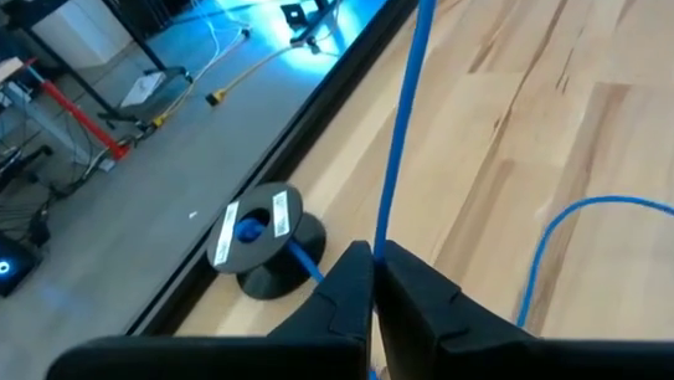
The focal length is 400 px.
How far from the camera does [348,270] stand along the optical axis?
8.6 cm

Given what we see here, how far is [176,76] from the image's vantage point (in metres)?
3.129

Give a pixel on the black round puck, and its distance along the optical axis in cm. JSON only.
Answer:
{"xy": [262, 237], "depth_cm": 23.3}

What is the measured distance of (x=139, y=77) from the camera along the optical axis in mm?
3261

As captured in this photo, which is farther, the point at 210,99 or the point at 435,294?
the point at 210,99

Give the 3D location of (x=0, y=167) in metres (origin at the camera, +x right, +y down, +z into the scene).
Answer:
(-2.519, -0.172, 2.933)

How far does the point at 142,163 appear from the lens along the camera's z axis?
8.155 ft

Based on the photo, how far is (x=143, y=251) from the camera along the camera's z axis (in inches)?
71.79

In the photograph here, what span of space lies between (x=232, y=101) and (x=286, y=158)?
2371 millimetres

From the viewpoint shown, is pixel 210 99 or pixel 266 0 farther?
pixel 266 0

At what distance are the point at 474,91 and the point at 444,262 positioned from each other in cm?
14.5

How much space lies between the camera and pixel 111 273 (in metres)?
1.813

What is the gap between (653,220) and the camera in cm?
18.3

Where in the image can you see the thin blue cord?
[406,93]

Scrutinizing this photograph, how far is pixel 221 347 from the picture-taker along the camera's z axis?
3.5 cm

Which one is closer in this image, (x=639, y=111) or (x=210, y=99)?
(x=639, y=111)

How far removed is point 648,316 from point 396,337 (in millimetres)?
138

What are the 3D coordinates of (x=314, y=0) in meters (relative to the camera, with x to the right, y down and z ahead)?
(-0.159, -1.335, 2.843)

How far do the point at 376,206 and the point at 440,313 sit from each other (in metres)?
0.194
